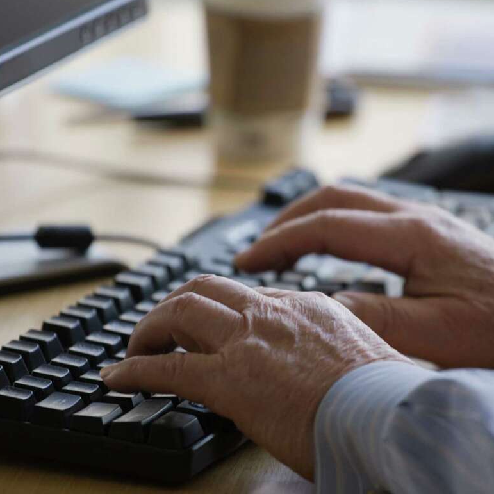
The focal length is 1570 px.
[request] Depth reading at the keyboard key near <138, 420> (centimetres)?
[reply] 66.2 cm
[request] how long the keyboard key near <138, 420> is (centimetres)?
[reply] 2.9 cm
